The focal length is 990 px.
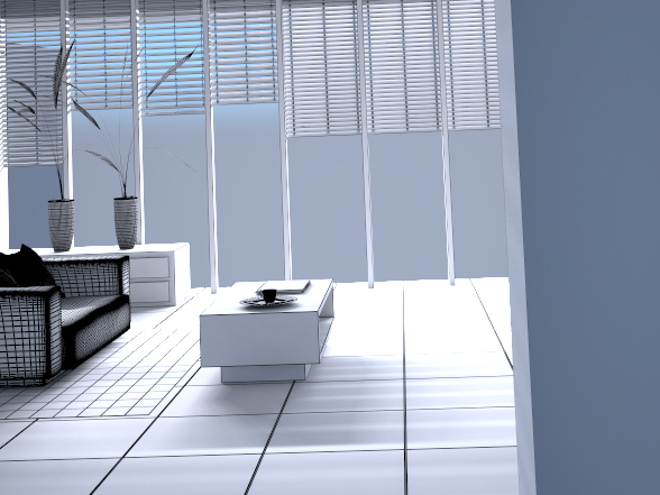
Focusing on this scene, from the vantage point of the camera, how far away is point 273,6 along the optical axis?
8738mm

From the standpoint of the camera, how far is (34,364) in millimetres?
5661

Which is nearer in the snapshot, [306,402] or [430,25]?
[306,402]

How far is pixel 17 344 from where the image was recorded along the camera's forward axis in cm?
566

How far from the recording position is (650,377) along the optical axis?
8.35 ft

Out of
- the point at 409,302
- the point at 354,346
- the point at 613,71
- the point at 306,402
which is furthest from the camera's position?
the point at 409,302

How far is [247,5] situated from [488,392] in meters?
5.00

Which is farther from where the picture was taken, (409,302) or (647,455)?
(409,302)

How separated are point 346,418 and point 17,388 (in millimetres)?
2018

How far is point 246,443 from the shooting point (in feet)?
15.0

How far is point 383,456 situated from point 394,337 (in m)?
2.41

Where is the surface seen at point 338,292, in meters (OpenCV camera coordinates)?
(0.07, 0.37, 8.68)

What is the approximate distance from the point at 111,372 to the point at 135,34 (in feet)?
12.3

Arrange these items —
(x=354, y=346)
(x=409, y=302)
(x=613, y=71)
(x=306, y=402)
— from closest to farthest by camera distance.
(x=613, y=71)
(x=306, y=402)
(x=354, y=346)
(x=409, y=302)

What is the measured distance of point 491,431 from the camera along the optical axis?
4.57m

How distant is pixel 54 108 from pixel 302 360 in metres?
4.55

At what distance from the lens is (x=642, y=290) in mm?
2523

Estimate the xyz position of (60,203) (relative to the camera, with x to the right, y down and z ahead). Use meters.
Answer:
(-2.29, -0.38, 8.53)

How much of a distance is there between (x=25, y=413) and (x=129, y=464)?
1.12m

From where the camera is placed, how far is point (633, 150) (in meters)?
2.48

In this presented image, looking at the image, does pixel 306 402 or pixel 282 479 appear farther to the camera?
pixel 306 402

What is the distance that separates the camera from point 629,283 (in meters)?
2.52

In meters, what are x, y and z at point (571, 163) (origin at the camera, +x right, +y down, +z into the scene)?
(0.61, -0.21, 2.50)
